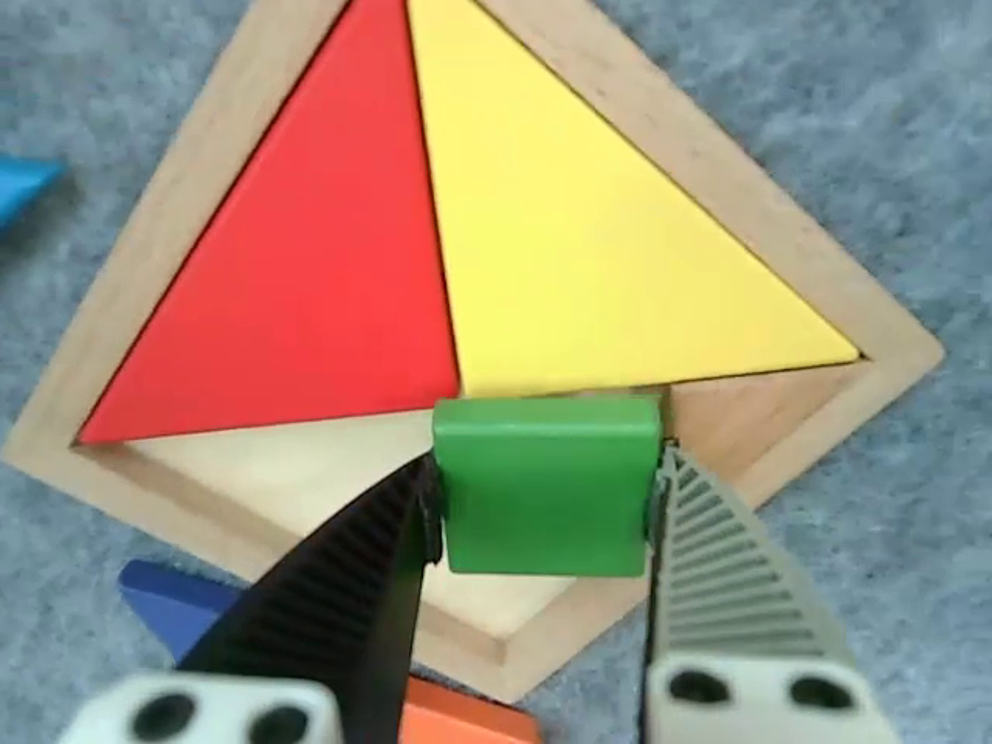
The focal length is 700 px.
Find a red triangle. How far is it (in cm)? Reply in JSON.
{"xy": [293, 262], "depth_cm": 11.0}
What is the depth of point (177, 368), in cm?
11.8
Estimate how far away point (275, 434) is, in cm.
13.4
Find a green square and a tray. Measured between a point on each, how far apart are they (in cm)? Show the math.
Green square: at (541, 520), depth ≈ 12.5 cm
Tray: at (777, 227), depth ≈ 10.9 cm
Difference across the image ≈ 6.0 cm
Depth difference = 12.5 - 10.9 = 1.6 cm
Straight-line distance = √(difference across the image² + depth difference²) = √(6.0² + 1.6²) = 6.2 cm
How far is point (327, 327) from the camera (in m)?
0.115
